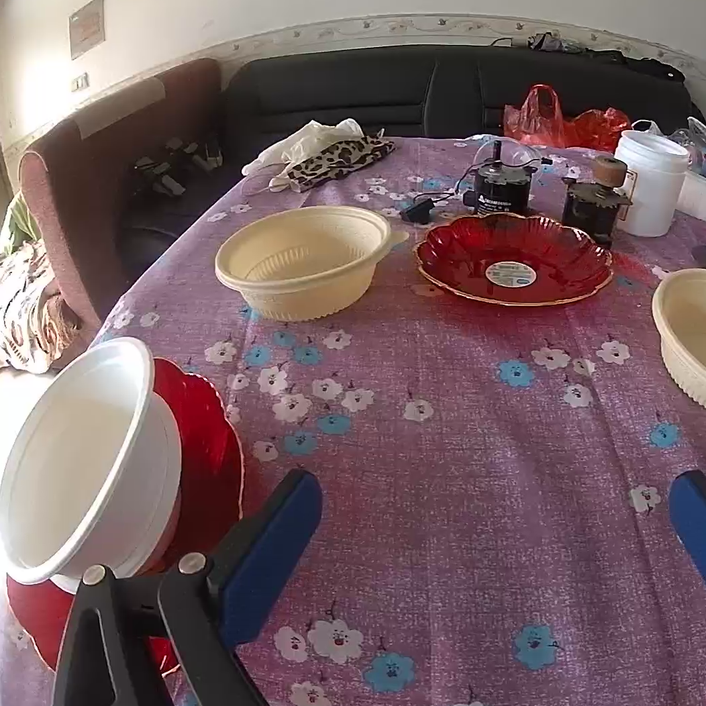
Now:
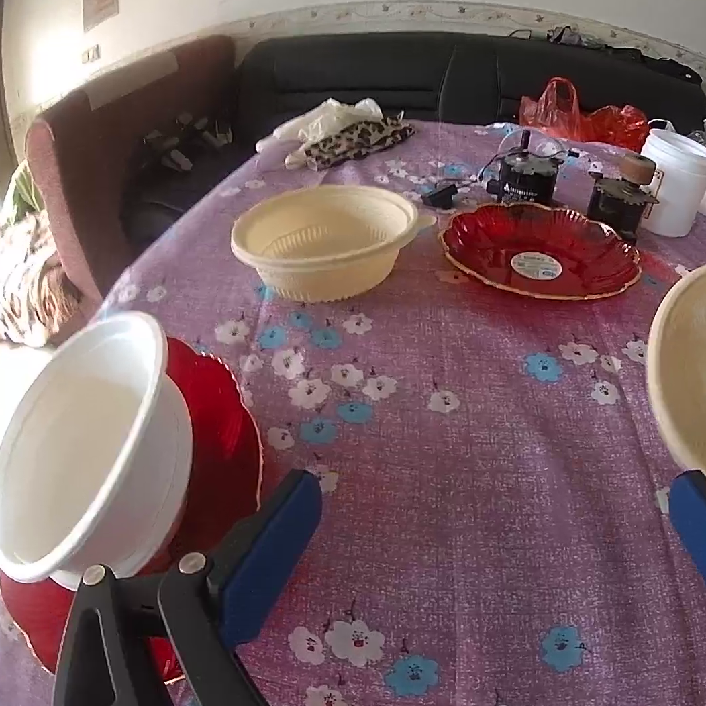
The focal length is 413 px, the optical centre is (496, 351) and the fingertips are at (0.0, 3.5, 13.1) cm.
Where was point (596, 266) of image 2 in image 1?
[570, 271]
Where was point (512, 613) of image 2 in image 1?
[484, 611]
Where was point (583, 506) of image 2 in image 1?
[554, 507]
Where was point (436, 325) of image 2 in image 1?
[412, 337]
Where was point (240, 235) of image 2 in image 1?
[224, 260]
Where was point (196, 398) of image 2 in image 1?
[186, 416]
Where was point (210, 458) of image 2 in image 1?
[198, 472]
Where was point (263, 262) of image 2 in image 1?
[246, 286]
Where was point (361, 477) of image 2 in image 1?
[340, 485]
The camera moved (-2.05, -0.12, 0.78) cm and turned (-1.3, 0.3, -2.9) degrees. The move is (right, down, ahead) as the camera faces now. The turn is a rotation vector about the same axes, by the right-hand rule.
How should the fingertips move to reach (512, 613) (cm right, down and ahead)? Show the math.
Same point in image 1: (484, 611)
Lens distortion: too large to triangulate
Estimated depth ≈ 16.7 cm
Right of the camera ≈ 0.7 cm
Down from the camera ≈ 12.4 cm
From the fingertips = (right, down, depth) - fingertips = (0.7, 12.4, 16.7) - (0.0, 3.5, 13.1) = (0.7, 8.9, 3.6) cm
Between the fingers? no
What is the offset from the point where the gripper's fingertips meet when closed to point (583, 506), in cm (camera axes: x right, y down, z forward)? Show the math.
Same point in image 1: (554, 507)
Lens distortion: too large to triangulate
Estimated depth ≈ 21.0 cm
Right of the camera ≈ 4.7 cm
Down from the camera ≈ 8.4 cm
From the fingertips = (right, down, depth) - fingertips = (4.7, 8.4, 21.0) - (0.0, 3.5, 13.1) = (4.7, 4.9, 7.9) cm
Between the fingers? no
